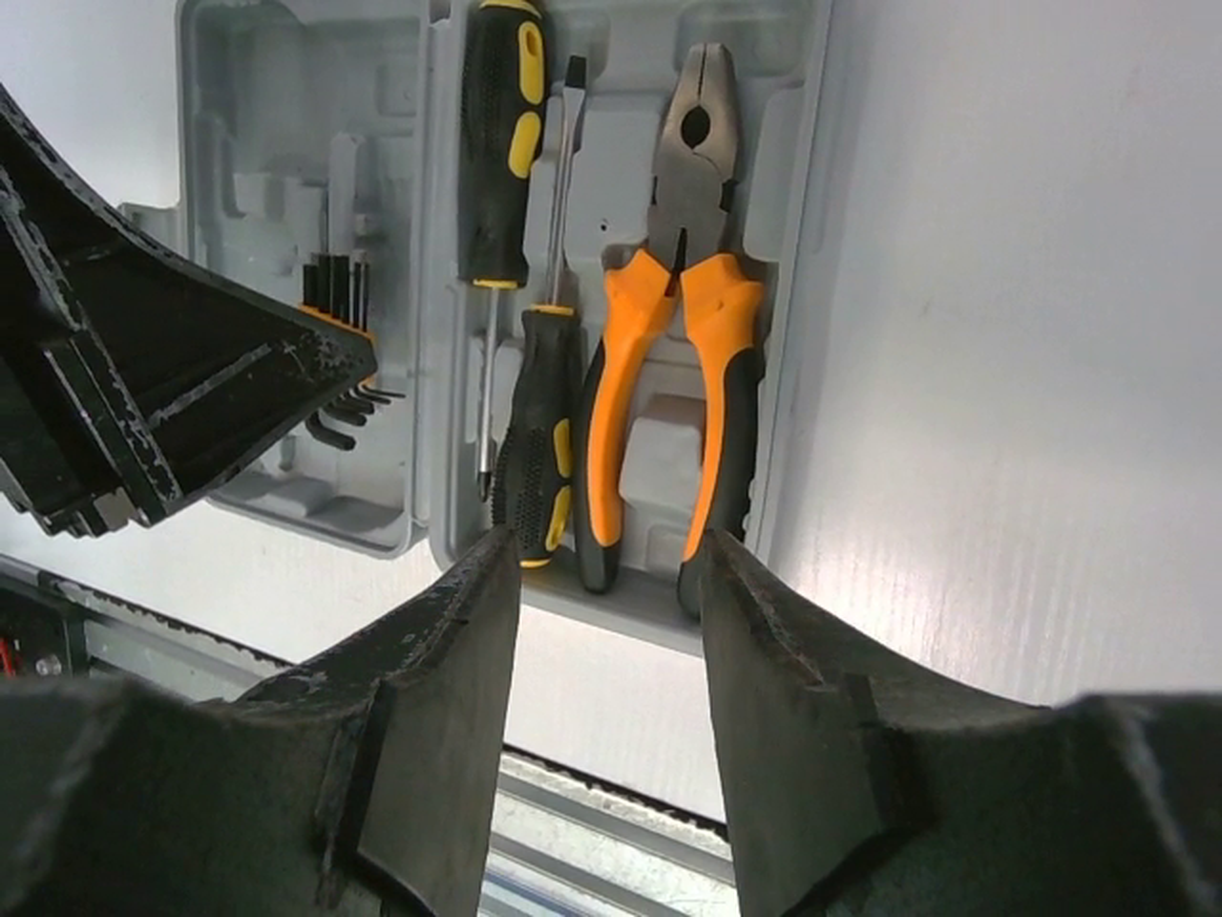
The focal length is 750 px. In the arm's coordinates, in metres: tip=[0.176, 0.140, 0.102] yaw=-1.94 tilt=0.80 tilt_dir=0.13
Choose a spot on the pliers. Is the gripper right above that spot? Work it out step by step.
Pliers: pixel (684, 258)
Spot straight below the gripper: (719, 470)
Offset right in the image ≈ -0.015 m
Offset up in the image ≈ 0.058 m
Image right, in the arm's axes = (cos(yaw), sin(yaw)) = (cos(-1.94), sin(-1.94)) = (-0.361, -0.933)
Image up, in the arm's axes = (-sin(yaw), cos(yaw)) = (0.933, -0.361)
Move = offset right × image right + offset up × image up = -0.015 × (-0.361, -0.933) + 0.058 × (0.933, -0.361) = (0.060, -0.007) m
Goal = tip + move = (0.176, 0.140) + (0.060, -0.007) = (0.236, 0.133) m
Length of the move = √(0.060² + (-0.007)²) = 0.060 m
Lined up (within 0.02 m)? 0.060 ≥ 0.02, so no
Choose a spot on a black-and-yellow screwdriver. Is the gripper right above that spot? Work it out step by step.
Black-and-yellow screwdriver: pixel (506, 58)
Spot straight below the gripper: (719, 470)
Offset right in the image ≈ -0.069 m
Offset up in the image ≈ 0.117 m
Image right, in the arm's axes = (cos(yaw), sin(yaw)) = (cos(-1.94), sin(-1.94)) = (-0.361, -0.933)
Image up, in the arm's axes = (-sin(yaw), cos(yaw)) = (0.933, -0.361)
Move = offset right × image right + offset up × image up = -0.069 × (-0.361, -0.933) + 0.117 × (0.933, -0.361) = (0.134, 0.022) m
Goal = tip + move = (0.176, 0.140) + (0.134, 0.022) = (0.310, 0.162) m
Length of the move = √(0.134² + 0.022²) = 0.136 m
Lined up (within 0.02 m)? 0.136 ≥ 0.02, so no
